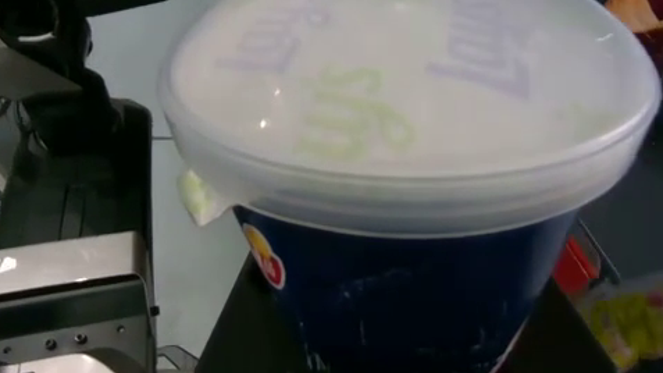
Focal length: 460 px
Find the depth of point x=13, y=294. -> Its depth is about 15.8in.
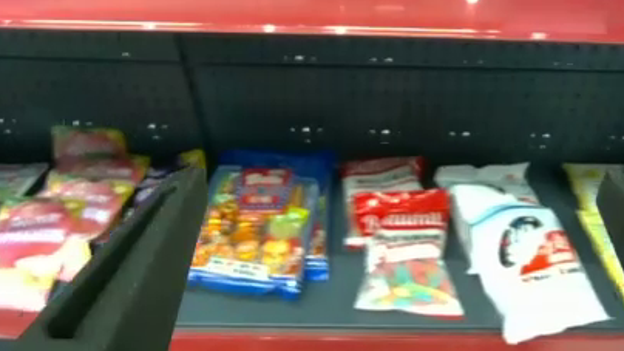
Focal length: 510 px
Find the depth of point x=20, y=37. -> Its depth is about 27.9in.
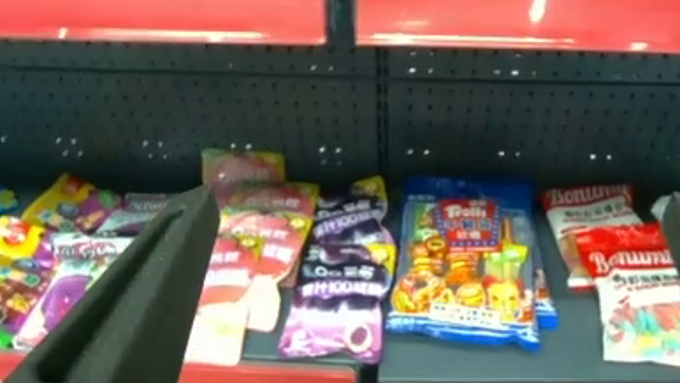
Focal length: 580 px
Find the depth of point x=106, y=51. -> Its depth is about 27.0in.
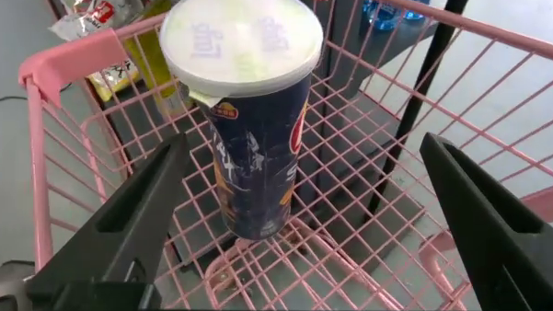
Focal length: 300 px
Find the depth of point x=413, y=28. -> Its depth is about 27.4in.
